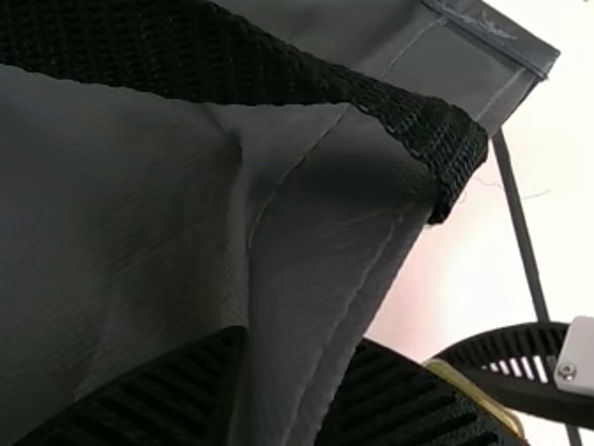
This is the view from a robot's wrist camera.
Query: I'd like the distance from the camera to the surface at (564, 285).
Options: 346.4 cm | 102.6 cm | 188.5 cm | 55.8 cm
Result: 55.8 cm
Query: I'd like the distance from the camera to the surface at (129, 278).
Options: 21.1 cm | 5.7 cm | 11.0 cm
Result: 21.1 cm
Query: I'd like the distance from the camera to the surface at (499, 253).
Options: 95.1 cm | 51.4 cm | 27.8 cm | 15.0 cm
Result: 51.4 cm
